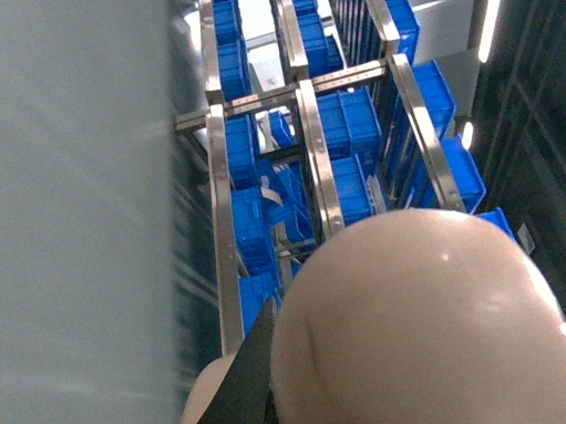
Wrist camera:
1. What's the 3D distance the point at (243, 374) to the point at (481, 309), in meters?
0.042 m
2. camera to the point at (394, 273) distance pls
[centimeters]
7.4 cm
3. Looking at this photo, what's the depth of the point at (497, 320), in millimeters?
69 mm
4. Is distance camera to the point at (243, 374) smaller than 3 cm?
nope
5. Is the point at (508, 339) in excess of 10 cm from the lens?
nope
